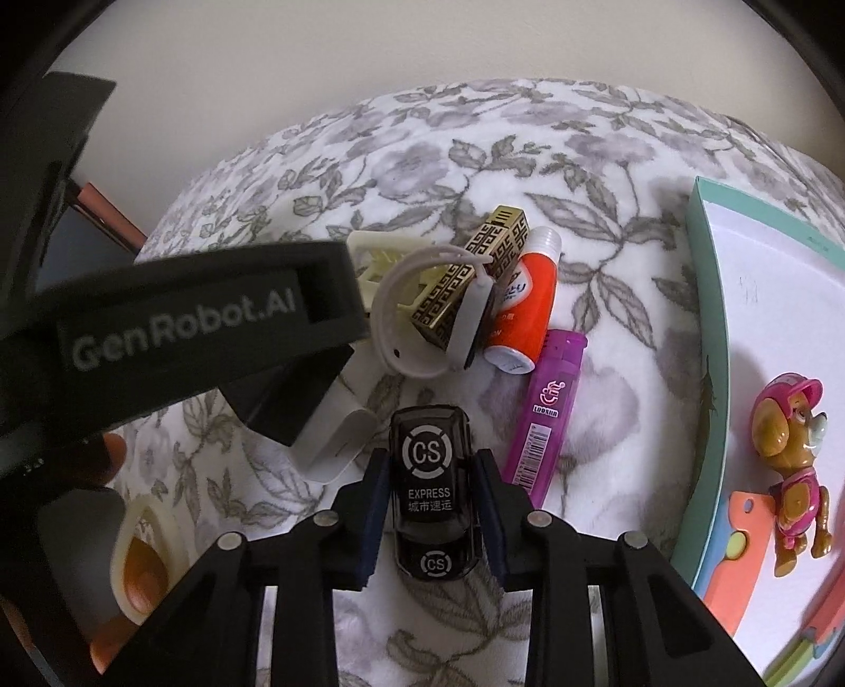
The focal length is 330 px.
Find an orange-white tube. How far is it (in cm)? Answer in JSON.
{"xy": [523, 307], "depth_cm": 12.1}
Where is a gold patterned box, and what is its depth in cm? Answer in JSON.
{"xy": [487, 241], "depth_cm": 14.1}
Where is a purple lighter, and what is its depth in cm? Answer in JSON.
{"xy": [548, 418], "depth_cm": 11.5}
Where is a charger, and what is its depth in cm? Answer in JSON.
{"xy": [327, 423], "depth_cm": 12.6}
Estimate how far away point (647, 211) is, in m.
0.140
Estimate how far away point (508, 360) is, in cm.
12.4
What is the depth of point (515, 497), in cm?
8.7
